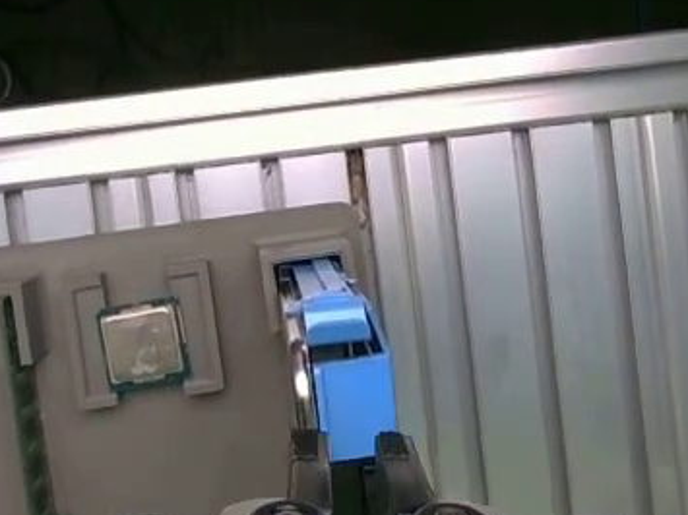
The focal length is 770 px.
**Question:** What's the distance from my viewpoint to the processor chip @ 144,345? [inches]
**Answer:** ~13.2 inches

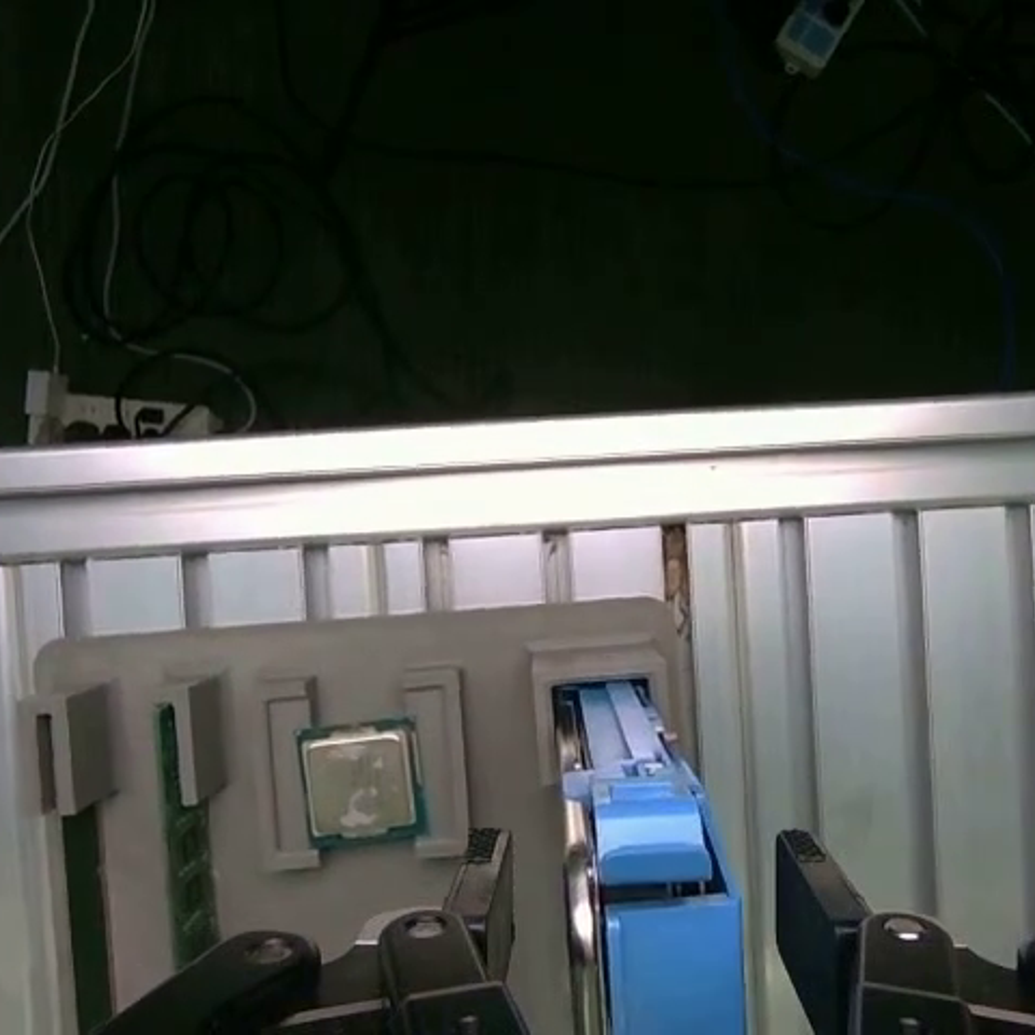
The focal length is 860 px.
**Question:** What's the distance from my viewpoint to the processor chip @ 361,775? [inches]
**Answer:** ~10.3 inches

